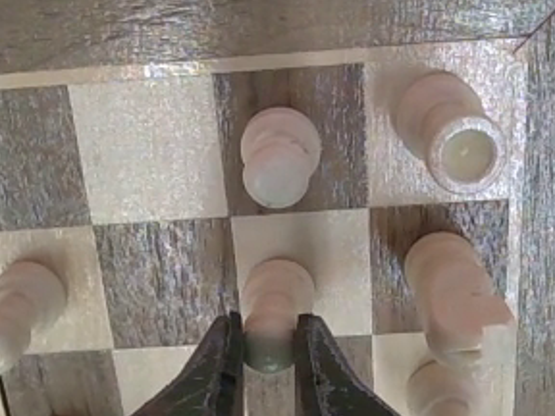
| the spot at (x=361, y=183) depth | 0.160 meters |
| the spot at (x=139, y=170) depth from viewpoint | 0.161 meters |
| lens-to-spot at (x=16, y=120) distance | 0.158 meters |
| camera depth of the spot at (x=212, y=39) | 0.151 meters |
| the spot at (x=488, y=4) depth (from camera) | 0.146 meters |
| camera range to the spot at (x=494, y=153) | 0.125 meters |
